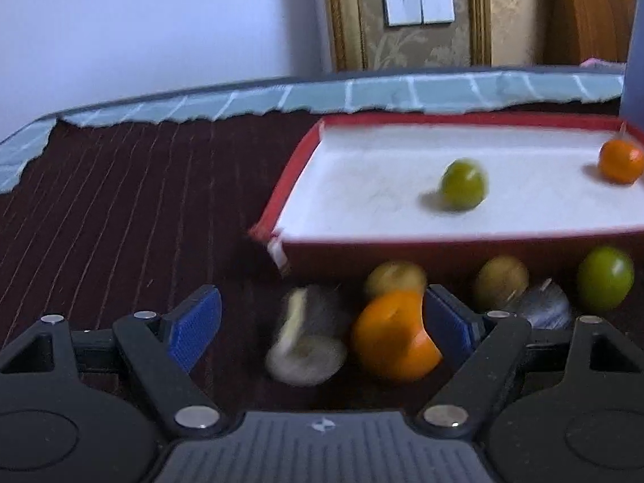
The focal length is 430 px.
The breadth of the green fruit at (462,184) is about 35 mm.
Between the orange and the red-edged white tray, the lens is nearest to the red-edged white tray.
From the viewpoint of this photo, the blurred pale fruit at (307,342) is 176 mm away.
